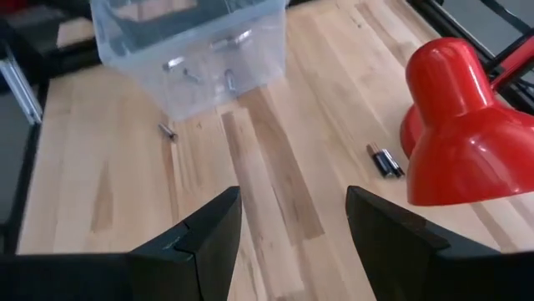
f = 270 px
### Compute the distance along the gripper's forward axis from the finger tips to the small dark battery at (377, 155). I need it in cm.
24.3 cm

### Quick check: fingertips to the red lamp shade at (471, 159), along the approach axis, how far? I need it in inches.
3.3 in

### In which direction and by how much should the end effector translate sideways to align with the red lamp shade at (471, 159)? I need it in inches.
right by 5.3 in

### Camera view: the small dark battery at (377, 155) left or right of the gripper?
right

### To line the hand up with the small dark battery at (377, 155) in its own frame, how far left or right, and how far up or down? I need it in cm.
right by 13.1 cm and down by 7.8 cm

